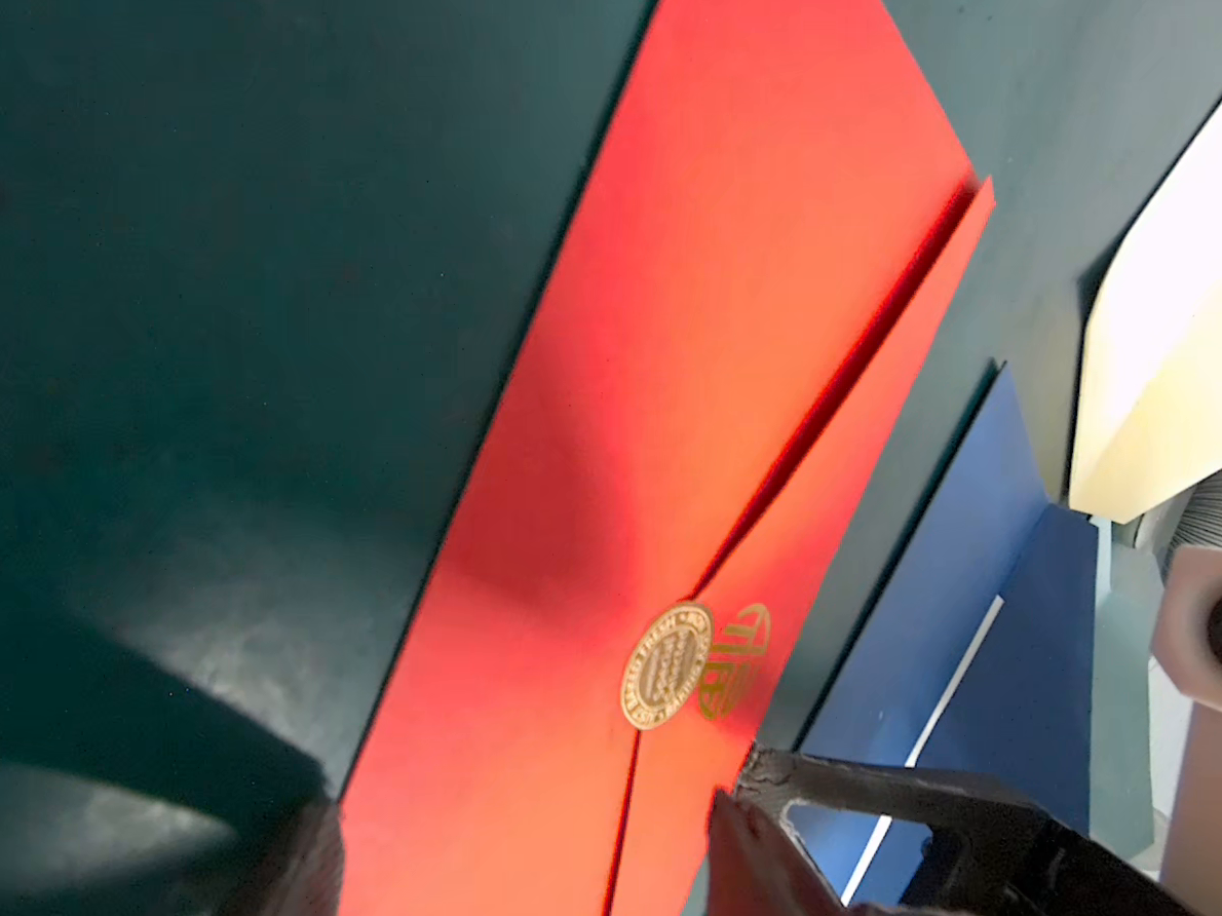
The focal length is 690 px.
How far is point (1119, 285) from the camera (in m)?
0.234
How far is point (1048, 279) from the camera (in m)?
0.199
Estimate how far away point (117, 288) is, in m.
0.061
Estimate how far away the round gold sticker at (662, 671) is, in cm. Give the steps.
Physical span ≈ 2.5 cm
Opposite edges: (636, 726), (697, 602)
Span in pixels = √((697 - 636)² + (726 - 602)²) = 138 px
Distance from the camera = focal length × physical span / span in pixels = 690 × 2.5 / 138 = 12.5 cm
